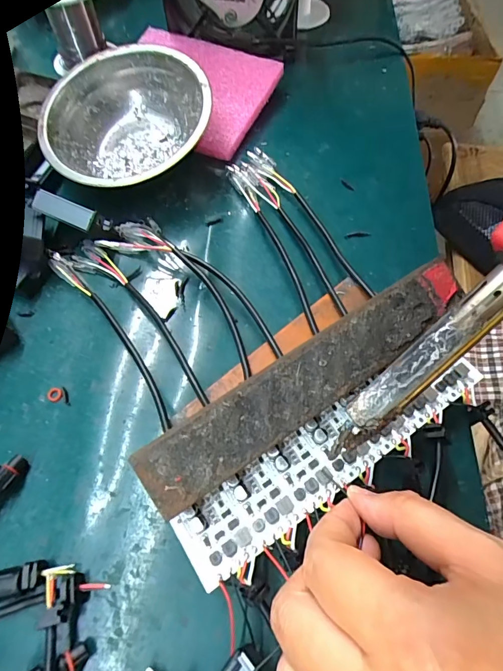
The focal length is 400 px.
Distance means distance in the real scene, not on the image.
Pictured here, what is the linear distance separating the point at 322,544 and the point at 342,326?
100 mm

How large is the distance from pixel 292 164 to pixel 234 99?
3.05 inches

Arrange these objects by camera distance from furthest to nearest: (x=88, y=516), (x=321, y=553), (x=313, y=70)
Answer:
(x=313, y=70), (x=88, y=516), (x=321, y=553)

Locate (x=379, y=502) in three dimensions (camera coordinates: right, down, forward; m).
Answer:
(0.053, 0.069, 0.165)

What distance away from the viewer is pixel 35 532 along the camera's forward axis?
203 mm

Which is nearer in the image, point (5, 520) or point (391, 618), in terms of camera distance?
point (391, 618)

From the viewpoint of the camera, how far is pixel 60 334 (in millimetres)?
257

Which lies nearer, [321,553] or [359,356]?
[321,553]

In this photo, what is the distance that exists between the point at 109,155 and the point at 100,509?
0.861 ft

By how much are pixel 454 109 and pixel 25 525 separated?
1.214 metres

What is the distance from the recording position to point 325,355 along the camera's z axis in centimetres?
19.5

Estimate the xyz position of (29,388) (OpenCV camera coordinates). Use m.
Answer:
(-0.134, 0.032, 0.239)

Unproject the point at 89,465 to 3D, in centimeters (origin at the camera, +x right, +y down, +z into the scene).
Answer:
(-8.8, 7.1, 21.7)

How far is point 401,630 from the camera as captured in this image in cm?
10.8

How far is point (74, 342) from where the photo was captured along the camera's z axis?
0.254 m

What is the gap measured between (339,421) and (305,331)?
57mm

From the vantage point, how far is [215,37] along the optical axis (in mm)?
375

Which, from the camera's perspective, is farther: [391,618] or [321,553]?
[321,553]

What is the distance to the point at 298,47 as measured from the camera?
1.229ft

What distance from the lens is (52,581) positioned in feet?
0.607

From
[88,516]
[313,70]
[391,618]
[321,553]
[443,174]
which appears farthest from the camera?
[443,174]

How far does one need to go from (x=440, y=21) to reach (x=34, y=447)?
122.6 cm

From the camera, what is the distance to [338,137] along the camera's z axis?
33.9 cm
